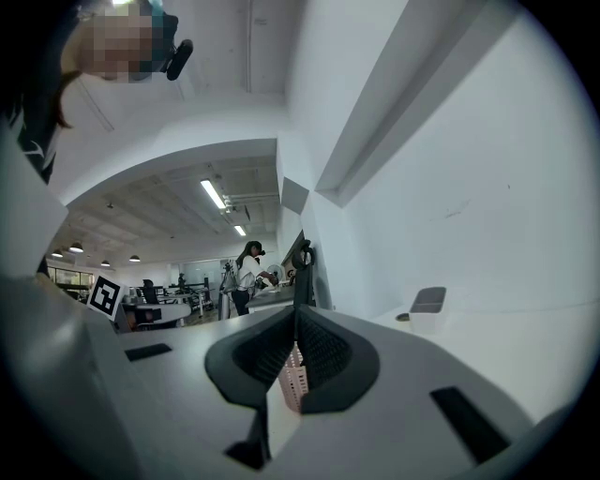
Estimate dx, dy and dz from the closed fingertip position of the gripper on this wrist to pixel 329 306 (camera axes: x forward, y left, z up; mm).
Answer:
(667, -173, -346)

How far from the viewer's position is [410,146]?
14.15 inches

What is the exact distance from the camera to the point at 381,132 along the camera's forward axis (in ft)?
1.495

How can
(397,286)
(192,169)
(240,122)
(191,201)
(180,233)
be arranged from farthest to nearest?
(180,233), (191,201), (192,169), (240,122), (397,286)

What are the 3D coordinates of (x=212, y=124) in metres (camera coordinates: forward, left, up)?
(1.033, 0.876, 1.124)

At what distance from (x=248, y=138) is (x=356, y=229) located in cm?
117.1

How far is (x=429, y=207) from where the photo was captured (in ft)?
1.150

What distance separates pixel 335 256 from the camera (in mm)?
807

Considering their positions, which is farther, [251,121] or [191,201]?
[191,201]

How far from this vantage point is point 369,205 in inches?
24.94

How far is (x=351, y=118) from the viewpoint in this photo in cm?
41.7

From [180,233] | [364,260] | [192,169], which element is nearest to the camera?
[364,260]

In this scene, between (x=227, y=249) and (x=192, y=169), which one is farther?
(x=227, y=249)

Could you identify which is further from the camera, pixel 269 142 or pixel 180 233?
pixel 180 233

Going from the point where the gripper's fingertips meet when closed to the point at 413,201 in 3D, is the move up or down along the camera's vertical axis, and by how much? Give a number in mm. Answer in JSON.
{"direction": "up", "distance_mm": 180}

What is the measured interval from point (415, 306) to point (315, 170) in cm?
82.7

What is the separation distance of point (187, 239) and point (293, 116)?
5.847 metres

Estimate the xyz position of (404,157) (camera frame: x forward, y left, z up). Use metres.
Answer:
(0.396, -0.366, 0.284)

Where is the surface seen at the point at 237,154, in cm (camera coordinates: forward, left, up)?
(117.6, 61.0, 80.6)

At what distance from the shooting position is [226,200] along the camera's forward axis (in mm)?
2940

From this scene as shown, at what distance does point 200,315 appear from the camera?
361.5 centimetres

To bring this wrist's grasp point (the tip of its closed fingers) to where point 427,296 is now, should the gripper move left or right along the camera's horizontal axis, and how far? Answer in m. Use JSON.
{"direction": "right", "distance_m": 0.383}

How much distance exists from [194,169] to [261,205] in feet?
6.367

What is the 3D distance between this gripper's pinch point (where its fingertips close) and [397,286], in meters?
0.610

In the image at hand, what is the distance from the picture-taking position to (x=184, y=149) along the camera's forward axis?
0.929 m

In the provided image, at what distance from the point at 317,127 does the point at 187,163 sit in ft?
4.224

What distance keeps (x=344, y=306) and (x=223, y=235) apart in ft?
17.662
